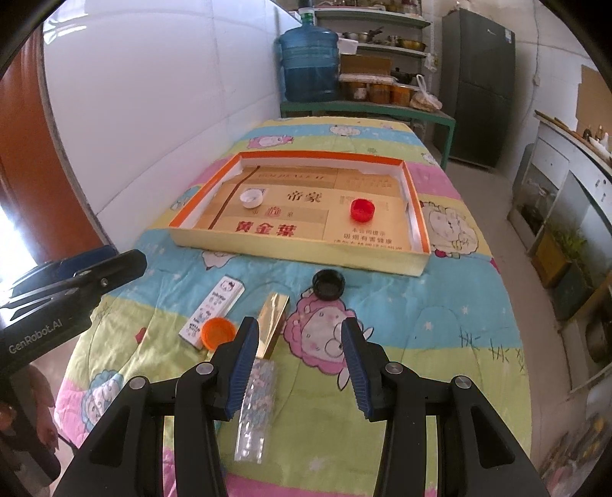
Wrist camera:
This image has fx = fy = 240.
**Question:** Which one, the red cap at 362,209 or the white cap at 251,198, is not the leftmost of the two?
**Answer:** the red cap

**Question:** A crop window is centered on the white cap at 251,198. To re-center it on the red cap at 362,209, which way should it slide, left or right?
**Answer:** right

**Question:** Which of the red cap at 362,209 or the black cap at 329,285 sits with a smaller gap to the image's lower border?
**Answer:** the black cap

